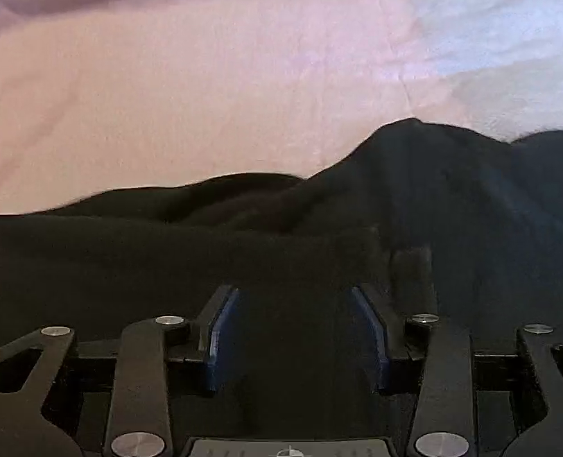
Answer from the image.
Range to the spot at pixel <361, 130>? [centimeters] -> Estimated at 34.0 cm.
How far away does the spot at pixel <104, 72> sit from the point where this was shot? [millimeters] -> Looks like 476 mm.
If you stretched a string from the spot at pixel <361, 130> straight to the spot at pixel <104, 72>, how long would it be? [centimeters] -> Just about 28.2 cm.
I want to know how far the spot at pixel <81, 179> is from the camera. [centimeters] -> Approximately 33.6 cm.
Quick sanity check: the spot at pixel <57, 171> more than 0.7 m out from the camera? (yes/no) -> no
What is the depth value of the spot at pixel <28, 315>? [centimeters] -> Approximately 19.6 cm.
